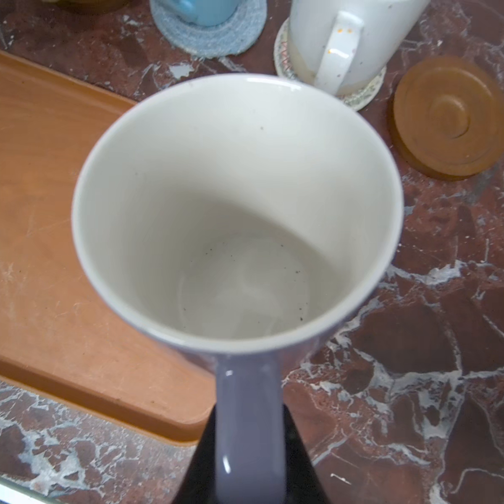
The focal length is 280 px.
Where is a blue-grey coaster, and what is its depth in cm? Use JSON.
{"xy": [227, 39], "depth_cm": 26.0}
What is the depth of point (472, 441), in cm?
23.0
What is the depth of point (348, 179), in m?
0.092
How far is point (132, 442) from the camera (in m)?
0.215
